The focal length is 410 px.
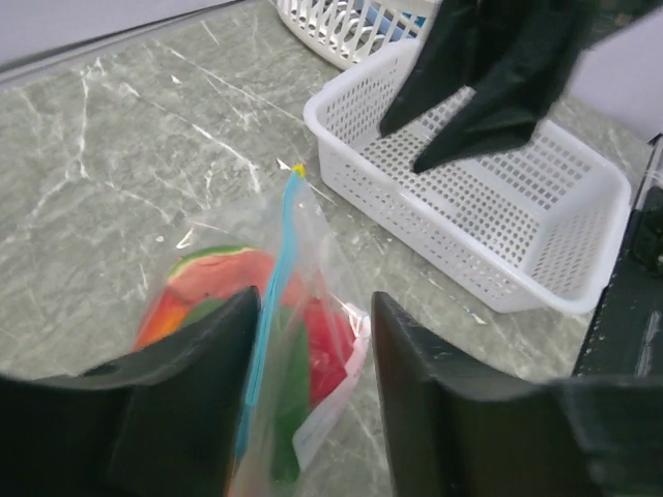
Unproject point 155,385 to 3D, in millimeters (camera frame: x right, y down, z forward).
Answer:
(-28, 22, 66)

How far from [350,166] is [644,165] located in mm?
631

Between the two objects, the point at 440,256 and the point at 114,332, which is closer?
the point at 114,332

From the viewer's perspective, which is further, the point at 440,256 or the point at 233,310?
the point at 440,256

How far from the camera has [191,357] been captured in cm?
8.4

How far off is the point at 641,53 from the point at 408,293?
2.287 feet

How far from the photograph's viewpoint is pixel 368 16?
645mm

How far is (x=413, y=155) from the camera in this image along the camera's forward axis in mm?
575

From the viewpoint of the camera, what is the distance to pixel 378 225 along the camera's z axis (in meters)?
0.50

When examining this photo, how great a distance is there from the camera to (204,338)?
0.10m

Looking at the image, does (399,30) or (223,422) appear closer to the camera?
(223,422)

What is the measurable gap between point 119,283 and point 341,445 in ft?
0.83

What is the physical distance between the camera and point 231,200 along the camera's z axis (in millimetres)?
463

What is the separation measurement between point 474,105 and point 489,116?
0.02 meters

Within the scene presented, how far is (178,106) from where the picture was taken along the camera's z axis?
0.52m

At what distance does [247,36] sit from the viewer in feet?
2.08

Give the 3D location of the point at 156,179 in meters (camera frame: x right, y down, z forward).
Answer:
(-0.194, -0.080, 0.453)
